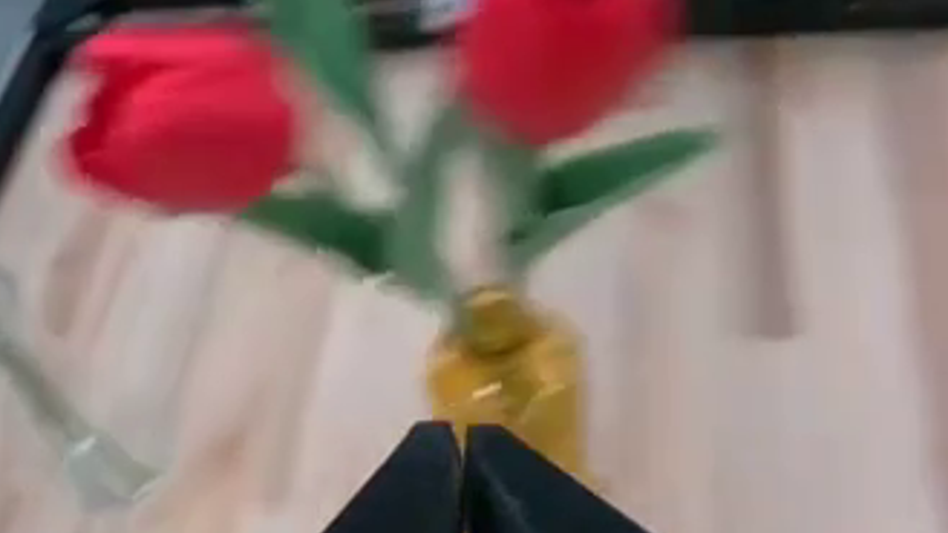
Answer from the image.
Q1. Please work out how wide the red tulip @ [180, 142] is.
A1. approx. 1.5 in

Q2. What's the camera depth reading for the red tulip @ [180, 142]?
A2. approx. 6.4 in

